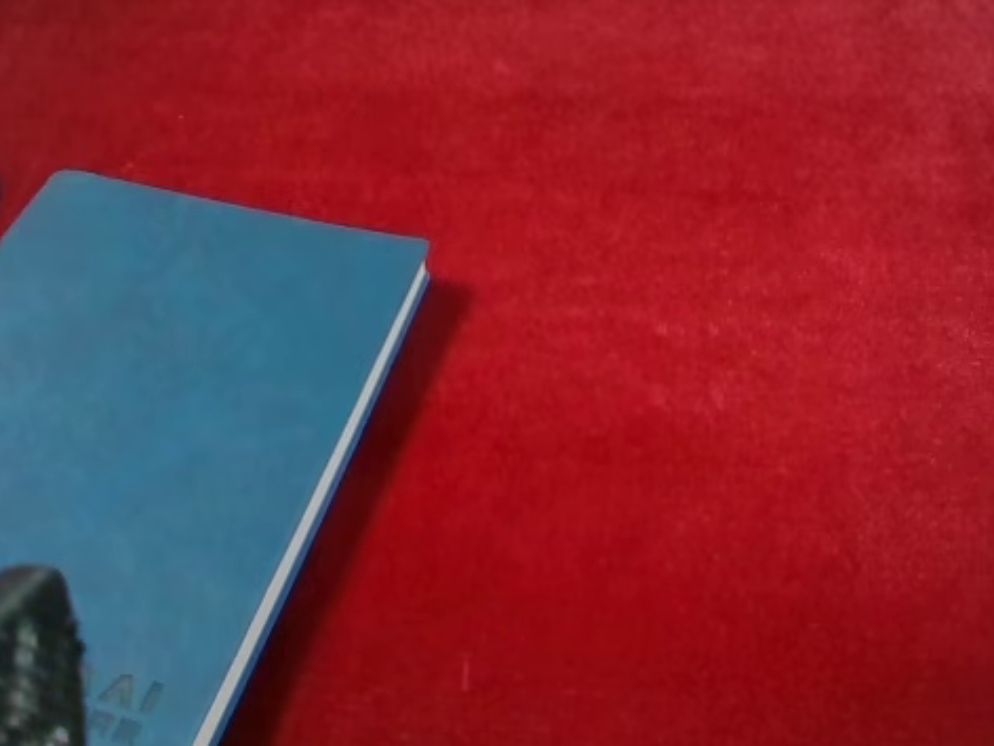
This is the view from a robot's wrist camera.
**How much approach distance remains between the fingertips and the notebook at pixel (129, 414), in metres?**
0.282 m

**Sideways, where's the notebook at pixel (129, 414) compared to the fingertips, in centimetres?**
12.5 cm to the left

